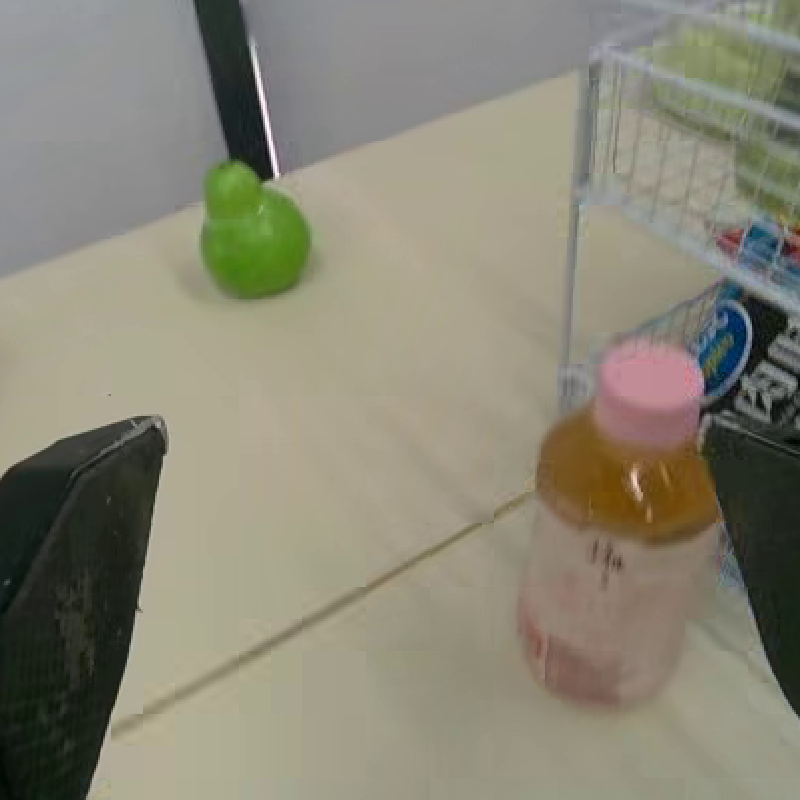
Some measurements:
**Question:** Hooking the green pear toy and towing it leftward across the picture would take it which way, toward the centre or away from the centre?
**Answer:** Away from the centre

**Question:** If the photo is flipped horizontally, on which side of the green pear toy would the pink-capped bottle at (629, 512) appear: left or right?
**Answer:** Left

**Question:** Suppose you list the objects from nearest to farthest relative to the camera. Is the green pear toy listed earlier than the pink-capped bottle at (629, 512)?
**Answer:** No

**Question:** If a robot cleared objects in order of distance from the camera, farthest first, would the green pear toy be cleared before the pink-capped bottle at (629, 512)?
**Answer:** Yes

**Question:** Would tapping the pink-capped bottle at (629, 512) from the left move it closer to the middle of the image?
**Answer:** No

